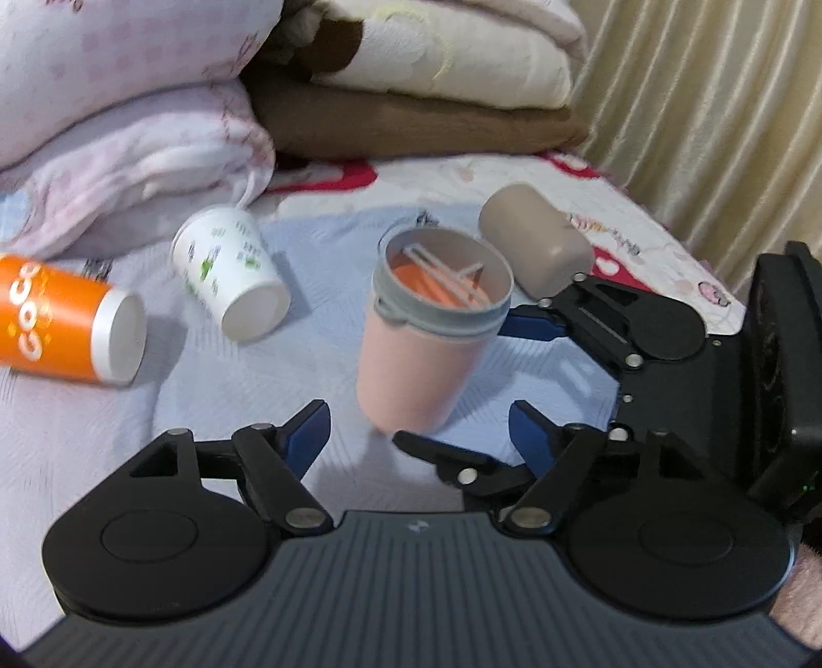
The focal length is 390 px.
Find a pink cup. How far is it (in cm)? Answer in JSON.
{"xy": [429, 330], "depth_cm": 14.6}
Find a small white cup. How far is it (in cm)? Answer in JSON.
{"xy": [224, 263], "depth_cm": 21.1}
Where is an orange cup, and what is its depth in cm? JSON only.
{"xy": [104, 346], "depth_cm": 15.6}
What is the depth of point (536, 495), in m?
0.067
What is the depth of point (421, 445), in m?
0.159
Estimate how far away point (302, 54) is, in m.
0.367
